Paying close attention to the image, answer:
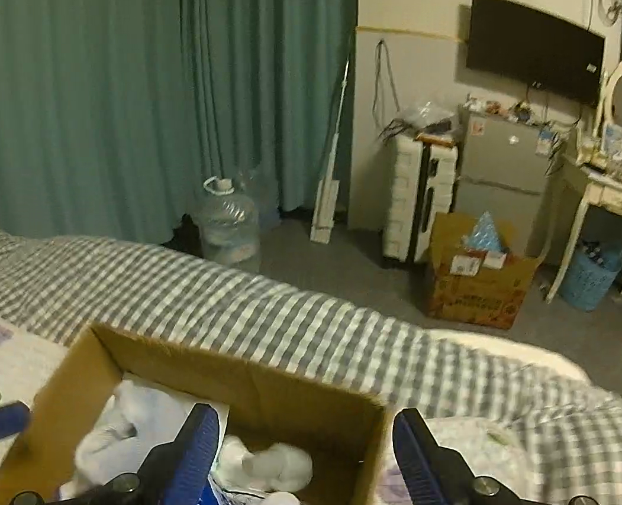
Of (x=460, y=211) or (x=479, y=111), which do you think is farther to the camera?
(x=460, y=211)

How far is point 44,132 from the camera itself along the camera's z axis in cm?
102.0

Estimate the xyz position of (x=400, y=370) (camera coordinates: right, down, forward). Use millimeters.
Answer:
(86, 110, 326)

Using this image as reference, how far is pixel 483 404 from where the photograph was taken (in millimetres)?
281

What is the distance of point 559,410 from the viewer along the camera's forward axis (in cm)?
25.6

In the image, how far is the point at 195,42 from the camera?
176.1 centimetres

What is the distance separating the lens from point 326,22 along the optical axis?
5.481 ft

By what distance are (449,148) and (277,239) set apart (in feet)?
3.358

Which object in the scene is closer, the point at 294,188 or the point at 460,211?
the point at 460,211

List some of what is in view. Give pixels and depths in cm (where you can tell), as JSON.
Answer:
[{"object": "grey checked sheet", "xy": [247, 299], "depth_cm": 40.2}, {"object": "grey sock", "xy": [129, 432], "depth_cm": 15.9}, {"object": "open cardboard box", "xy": [247, 379], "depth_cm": 21.5}, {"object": "floor carton", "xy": [475, 275], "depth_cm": 127.7}, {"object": "water jug", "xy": [226, 222]}, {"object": "small white sock roll", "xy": [278, 462], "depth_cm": 21.5}]

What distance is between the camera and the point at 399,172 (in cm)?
149.3

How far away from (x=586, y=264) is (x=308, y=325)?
1.674 m

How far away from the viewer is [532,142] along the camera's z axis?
4.297ft

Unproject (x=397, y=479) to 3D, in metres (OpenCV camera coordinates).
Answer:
(0.069, 0.172, 0.237)

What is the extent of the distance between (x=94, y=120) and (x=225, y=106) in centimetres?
87.3

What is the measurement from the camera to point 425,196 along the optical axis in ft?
4.971

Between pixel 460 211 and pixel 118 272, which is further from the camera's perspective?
pixel 460 211

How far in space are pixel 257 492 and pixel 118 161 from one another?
5.262 feet
